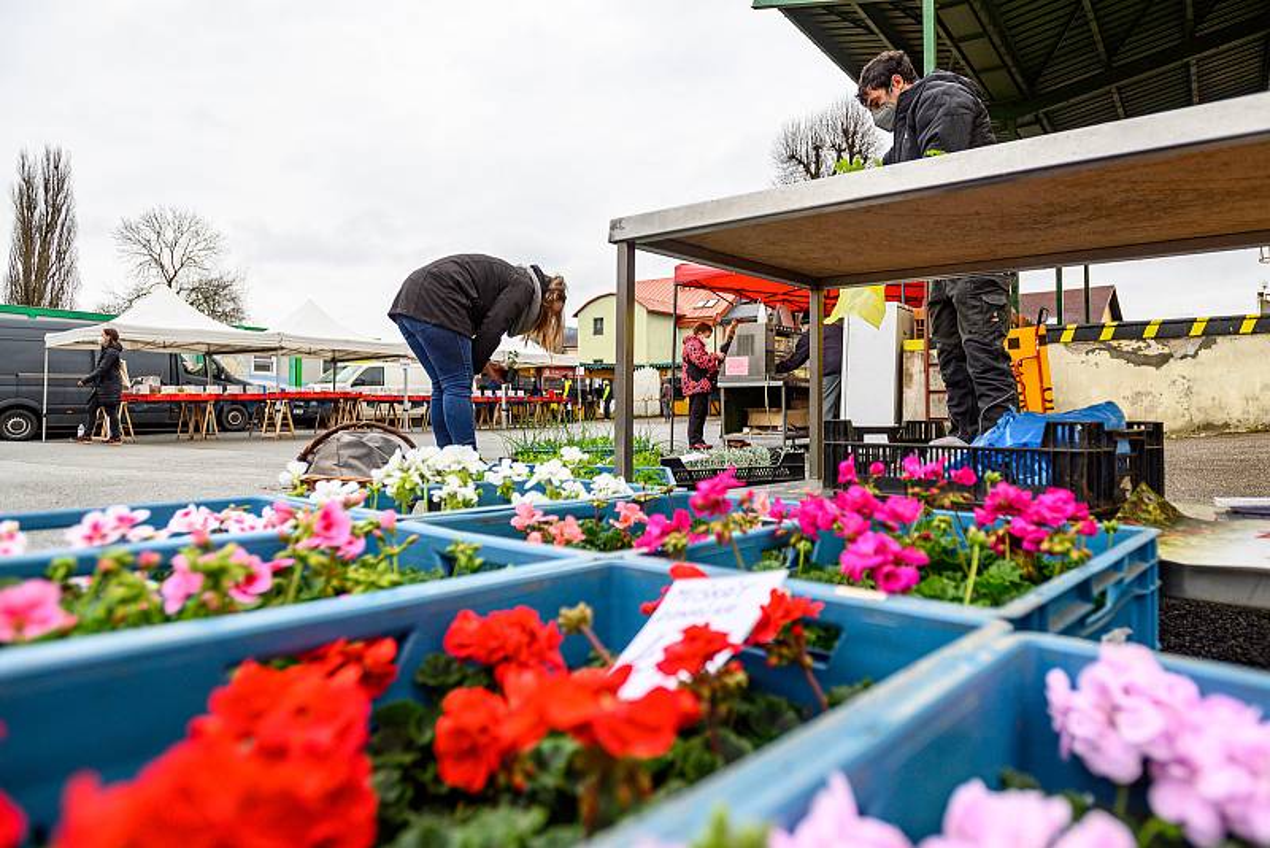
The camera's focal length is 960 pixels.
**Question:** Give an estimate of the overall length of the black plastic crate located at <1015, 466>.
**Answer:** Probably 0.60 metres.

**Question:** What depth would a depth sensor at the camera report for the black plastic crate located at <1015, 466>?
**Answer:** Approximately 2.04 metres.

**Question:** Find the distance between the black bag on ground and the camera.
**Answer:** The black bag on ground sits about 2.99 metres away.

